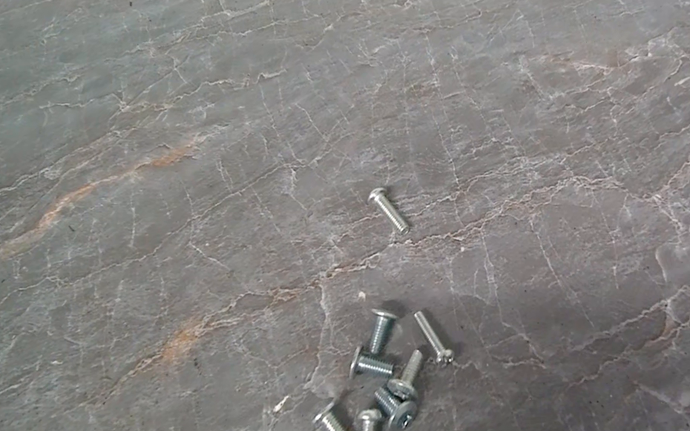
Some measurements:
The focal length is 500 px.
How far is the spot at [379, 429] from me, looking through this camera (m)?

roughly 0.184 m

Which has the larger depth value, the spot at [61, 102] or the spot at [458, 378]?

the spot at [61, 102]

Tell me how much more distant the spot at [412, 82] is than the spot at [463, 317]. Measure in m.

roughly 0.072 m

